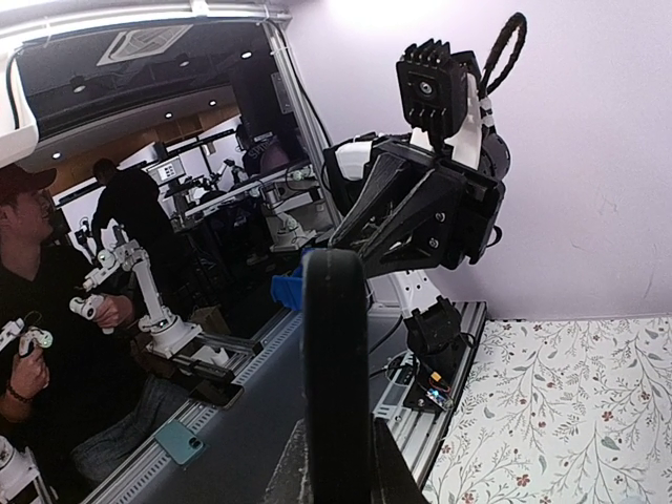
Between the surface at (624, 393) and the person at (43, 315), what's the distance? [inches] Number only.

48.2

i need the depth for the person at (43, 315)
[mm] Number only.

687

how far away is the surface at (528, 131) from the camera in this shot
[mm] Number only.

549

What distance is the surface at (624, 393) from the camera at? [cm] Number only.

39.7

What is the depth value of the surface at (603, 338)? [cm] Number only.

51.3

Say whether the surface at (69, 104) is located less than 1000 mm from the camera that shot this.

No.

